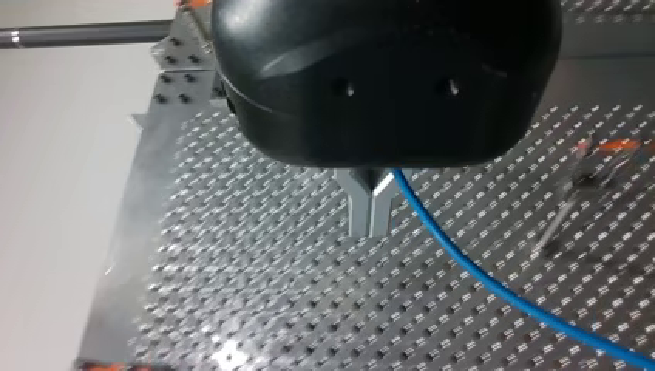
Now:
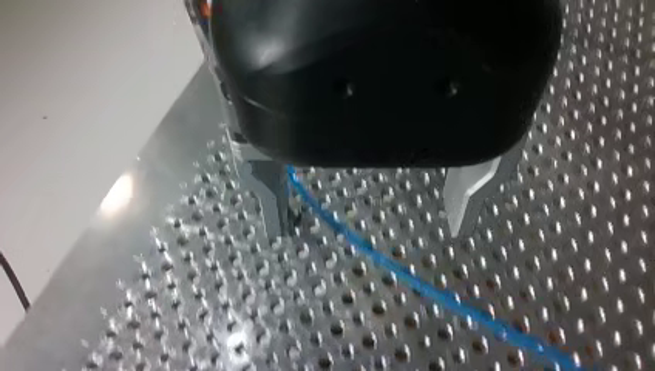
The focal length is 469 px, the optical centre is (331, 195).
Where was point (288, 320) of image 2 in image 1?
out of view
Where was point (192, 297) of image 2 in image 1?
out of view
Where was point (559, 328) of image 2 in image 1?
out of view
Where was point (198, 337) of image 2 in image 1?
out of view
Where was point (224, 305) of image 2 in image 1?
out of view
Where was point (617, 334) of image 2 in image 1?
out of view
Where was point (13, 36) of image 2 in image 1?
out of view
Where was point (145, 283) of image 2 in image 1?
out of view
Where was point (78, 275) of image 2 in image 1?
out of view
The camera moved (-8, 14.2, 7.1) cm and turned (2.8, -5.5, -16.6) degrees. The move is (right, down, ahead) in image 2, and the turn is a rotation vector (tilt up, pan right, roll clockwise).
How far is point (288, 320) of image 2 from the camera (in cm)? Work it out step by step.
Same point in image 1: out of view, so can't triangulate
Estimated depth ≈ 28.9 cm
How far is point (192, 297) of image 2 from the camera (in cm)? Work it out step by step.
Same point in image 1: out of view, so can't triangulate
Estimated depth ≈ 30.1 cm
